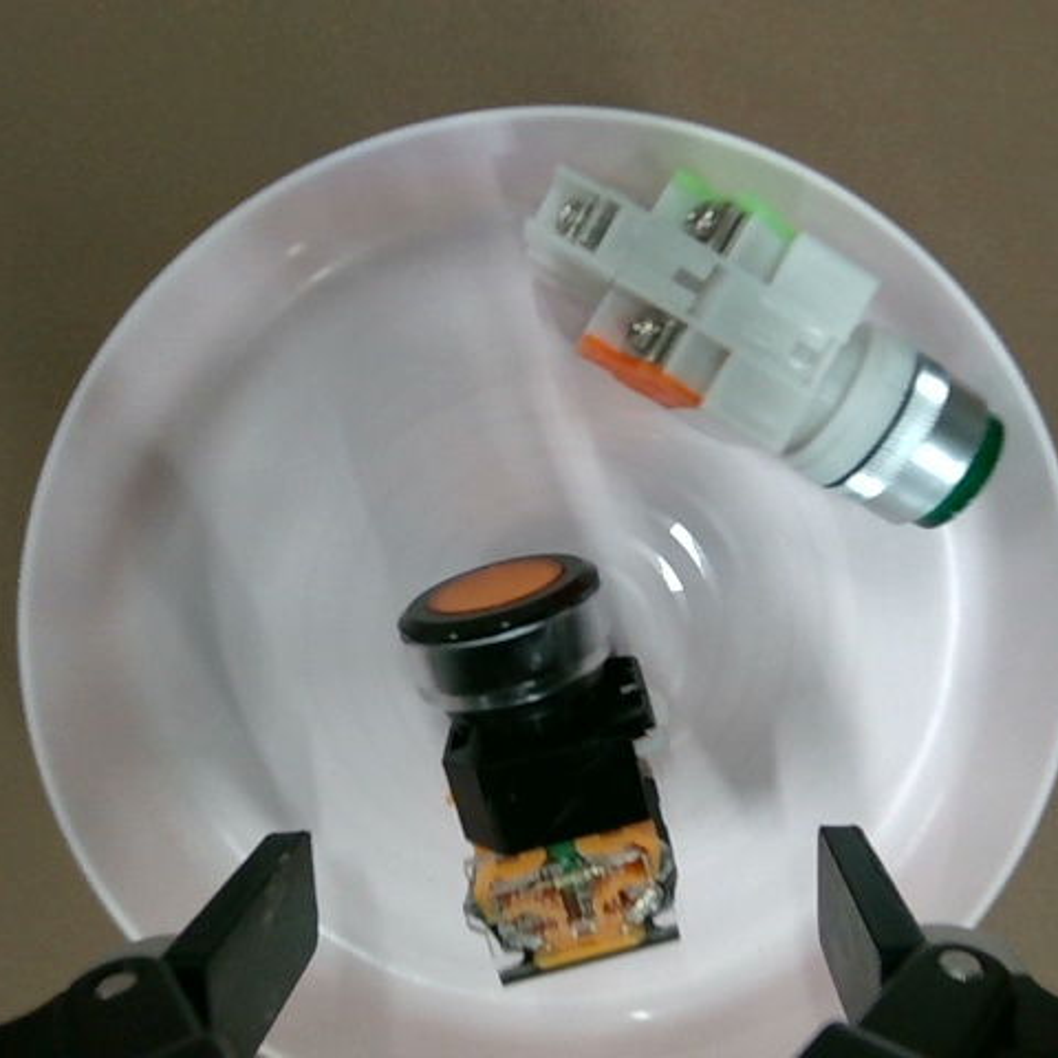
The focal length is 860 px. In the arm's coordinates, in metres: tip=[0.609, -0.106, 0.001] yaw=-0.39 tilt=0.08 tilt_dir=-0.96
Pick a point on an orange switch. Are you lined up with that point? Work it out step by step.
Orange switch: pixel (534, 757)
Spot straight below the gripper: (566, 842)
Error right in the image ~ -0.005 m
Error up in the image ~ 0.027 m
Image right, in the arm's axes = (cos(yaw), sin(yaw)) = (cos(-0.39), sin(-0.39)) = (0.925, -0.380)
Image up, in the arm's axes = (-sin(yaw), cos(yaw)) = (0.380, 0.925)
Move = error right * image right + error up * image up = -0.005 * (0.925, -0.380) + 0.027 * (0.380, 0.925) = (0.006, 0.027) m
Target = tip + move = (0.609, -0.106) + (0.006, 0.027) = (0.615, -0.079) m
Length of the move = sqrt(0.006**2 + 0.027**2) = 0.028 m
Lined up (within 0.02 m)? 0.028 >= 0.02, so no
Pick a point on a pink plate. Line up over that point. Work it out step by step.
Pink plate: pixel (157, 532)
Spot straight below the gripper: (566, 842)
Error right in the image ~ -0.072 m
Error up in the image ~ 0.062 m
Image right, in the arm's axes = (cos(yaw), sin(yaw)) = (cos(-0.39), sin(-0.39)) = (0.925, -0.380)
Image up, in the arm's axes = (-sin(yaw), cos(yaw)) = (0.380, 0.925)
Move = error right * image right + error up * image up = -0.072 * (0.925, -0.380) + 0.062 * (0.380, 0.925) = (-0.043, 0.085) m
Target = tip + move = (0.609, -0.106) + (-0.043, 0.085) = (0.566, -0.021) m
Length of the move = sqrt((-0.043)**2 + 0.085**2) = 0.095 m
Lined up already (within 0.02 m)? 0.095 >= 0.02, so no
